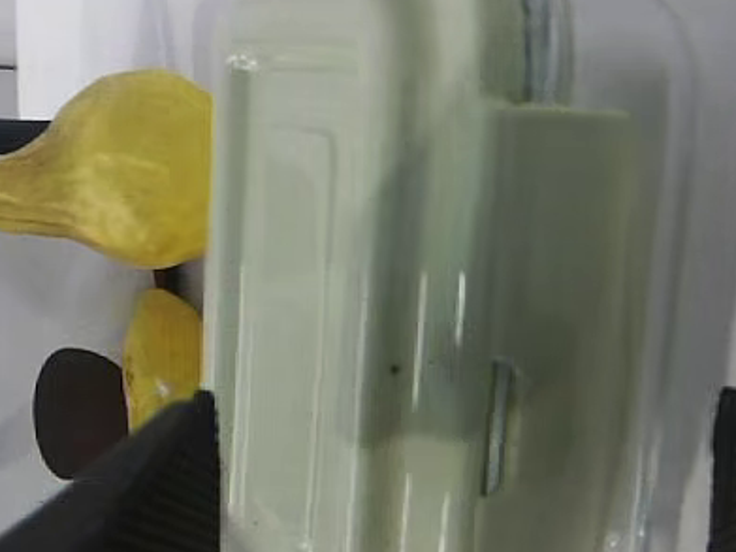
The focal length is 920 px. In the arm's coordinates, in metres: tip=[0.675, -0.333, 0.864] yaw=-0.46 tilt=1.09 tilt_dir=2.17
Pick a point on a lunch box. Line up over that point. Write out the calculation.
Lunch box: pixel (428, 332)
Where the gripper would land: (472, 450)
Offset right in the picture ≈ -0.004 m
Offset up in the picture ≈ 0.016 m
Picture right, in the arm's axes = (cos(yaw), sin(yaw)) = (cos(-0.46), sin(-0.46)) = (0.896, -0.444)
Picture up, in the arm's axes = (-sin(yaw), cos(yaw)) = (0.444, 0.896)
Move = offset right * picture right + offset up * picture up = -0.004 * (0.896, -0.444) + 0.016 * (0.444, 0.896) = (0.004, 0.016) m
Goal = tip + move = (0.675, -0.333) + (0.004, 0.016) = (0.679, -0.317) m
Length of the move = sqrt(0.004^2 + 0.016^2) = 0.016 m
Already lined up (within 0.02 m)? 0.016 < 0.02, so yes
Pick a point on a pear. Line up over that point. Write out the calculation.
Pear: pixel (108, 187)
Where the gripper would land: (472, 450)
Offset right in the picture ≈ -0.236 m
Offset up in the picture ≈ 0.055 m
Picture right, in the arm's axes = (cos(yaw), sin(yaw)) = (cos(-0.46), sin(-0.46)) = (0.896, -0.444)
Picture up, in the arm's axes = (-sin(yaw), cos(yaw)) = (0.444, 0.896)
Move = offset right * picture right + offset up * picture up = -0.236 * (0.896, -0.444) + 0.055 * (0.444, 0.896) = (-0.187, 0.154) m
Goal = tip + move = (0.675, -0.333) + (-0.187, 0.154) = (0.488, -0.179) m
Length of the move = sqrt((-0.187)^2 + 0.154^2) = 0.242 m
Already lined up (within 0.02 m)? 0.242 >= 0.02, so no
